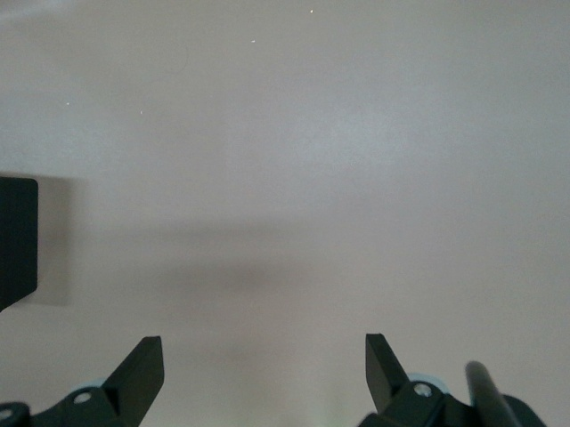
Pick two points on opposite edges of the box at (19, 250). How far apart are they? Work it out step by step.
Real size ≈ 22.2 cm
Edge pixels: (19, 178), (19, 300)
Size in pixels = 300 − 178 = 122 px
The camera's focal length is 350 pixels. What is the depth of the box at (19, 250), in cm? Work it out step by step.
Depth = focal length × real size / size in pixels = 350 × 22.2 / 122 = 63.7 cm
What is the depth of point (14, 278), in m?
0.60
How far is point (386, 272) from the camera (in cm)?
64.9
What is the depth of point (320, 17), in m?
0.60
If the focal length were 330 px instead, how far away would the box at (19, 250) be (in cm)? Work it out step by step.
Depth = focal length × real size / size in pixels = 330 × 22.2 / 122 = 60.0 cm
